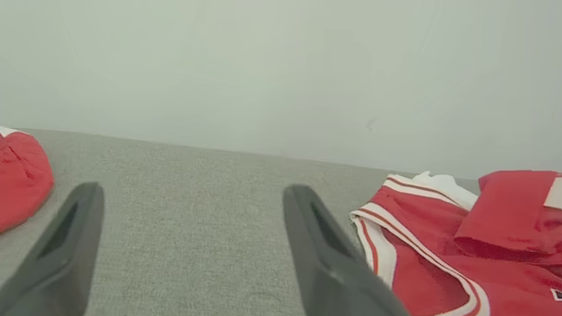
(1) Of point (206, 22) and point (224, 267), which sits deeper in the scene?
Solution: Point (206, 22).
(2) Along the viewing direction, how far away is point (186, 304)?
Solution: 27.4 cm.
(3) which one closer to camera, point (370, 295) or point (108, 139)?
Solution: Point (370, 295).
(4) what is distance between point (108, 139) and point (186, 304)
Solution: 26.6 cm.
(5) Point (15, 115) is how far from the camera?
Solution: 62.1 cm.
(6) Estimate the distance from the camera to point (425, 285).
Solution: 33.4 cm.
